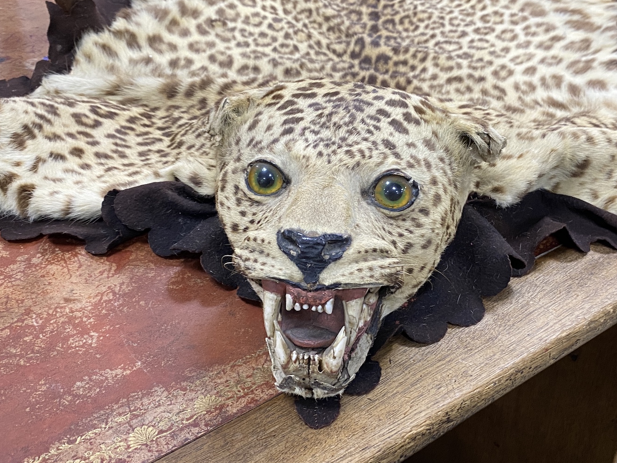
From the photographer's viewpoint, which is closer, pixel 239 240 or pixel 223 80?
pixel 239 240

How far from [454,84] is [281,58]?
0.23 metres

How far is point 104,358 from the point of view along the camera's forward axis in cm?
68

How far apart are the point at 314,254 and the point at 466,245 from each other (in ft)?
0.69

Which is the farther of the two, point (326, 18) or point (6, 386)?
point (326, 18)

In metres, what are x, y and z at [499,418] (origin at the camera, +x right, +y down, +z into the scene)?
(0.29, 0.28, 1.14)

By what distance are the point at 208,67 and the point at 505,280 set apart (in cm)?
50

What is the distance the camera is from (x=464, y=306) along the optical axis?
72 cm

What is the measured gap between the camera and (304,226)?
0.61 metres

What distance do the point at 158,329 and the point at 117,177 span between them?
0.70 feet

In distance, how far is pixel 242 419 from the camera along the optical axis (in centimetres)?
62

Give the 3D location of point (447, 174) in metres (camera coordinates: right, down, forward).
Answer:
(0.12, -0.05, 0.68)

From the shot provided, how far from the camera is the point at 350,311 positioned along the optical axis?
63cm

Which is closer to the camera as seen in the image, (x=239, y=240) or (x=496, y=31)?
(x=239, y=240)

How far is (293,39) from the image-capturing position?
108 centimetres

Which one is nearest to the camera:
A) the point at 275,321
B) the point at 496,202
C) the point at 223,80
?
the point at 275,321

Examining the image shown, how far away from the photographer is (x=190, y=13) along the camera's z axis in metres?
1.06

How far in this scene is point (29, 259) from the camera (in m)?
0.80

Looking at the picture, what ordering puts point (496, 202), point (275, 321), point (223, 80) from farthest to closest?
point (223, 80) > point (496, 202) > point (275, 321)

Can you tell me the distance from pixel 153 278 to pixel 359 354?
246mm

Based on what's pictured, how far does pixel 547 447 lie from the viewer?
3.58 ft

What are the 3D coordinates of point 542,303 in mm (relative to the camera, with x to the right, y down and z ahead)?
(225, 69, 731)

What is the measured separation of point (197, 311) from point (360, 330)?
0.18 metres
